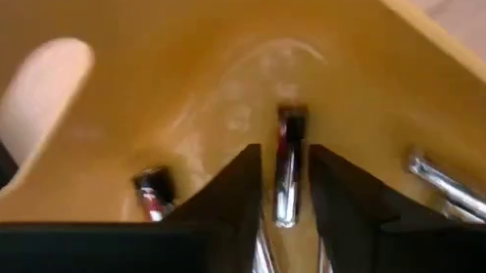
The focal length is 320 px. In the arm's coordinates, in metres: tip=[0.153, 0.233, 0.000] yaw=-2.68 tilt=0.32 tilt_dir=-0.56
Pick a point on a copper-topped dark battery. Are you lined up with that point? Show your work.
Copper-topped dark battery: pixel (291, 113)
Where the gripper would land: (291, 158)
Error right in the picture ≈ 0.000 m
Error up in the picture ≈ 0.016 m
Picture right, in the arm's axes = (cos(yaw), sin(yaw)) = (cos(-2.68), sin(-2.68)) = (-0.895, -0.445)
Picture up, in the arm's axes = (-sin(yaw), cos(yaw)) = (0.445, -0.895)
Move = error right × picture right + error up × picture up = 0.000 × (-0.895, -0.445) + 0.016 × (0.445, -0.895) = (0.007, -0.014) m
New position = tip + move = (0.153, 0.233) + (0.007, -0.014) = (0.160, 0.219) m
Distance to move = √(0.007² + (-0.014)²) = 0.016 m
Lined up (within 0.02 m)? 0.016 < 0.02, so yes
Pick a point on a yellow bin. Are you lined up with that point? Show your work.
Yellow bin: pixel (234, 18)
Where the gripper would land: (291, 158)
Error right in the picture ≈ -0.019 m
Error up in the picture ≈ 0.047 m
Picture right, in the arm's axes = (cos(yaw), sin(yaw)) = (cos(-2.68), sin(-2.68)) = (-0.895, -0.445)
Picture up, in the arm's axes = (-sin(yaw), cos(yaw)) = (0.445, -0.895)
Move = error right × picture right + error up × picture up = -0.019 × (-0.895, -0.445) + 0.047 × (0.445, -0.895) = (0.038, -0.034) m
New position = tip + move = (0.153, 0.233) + (0.038, -0.034) = (0.191, 0.199) m
Distance to move = √(0.038² + (-0.034)²) = 0.051 m
Lined up (within 0.02 m)? 0.051 ≥ 0.02, so no
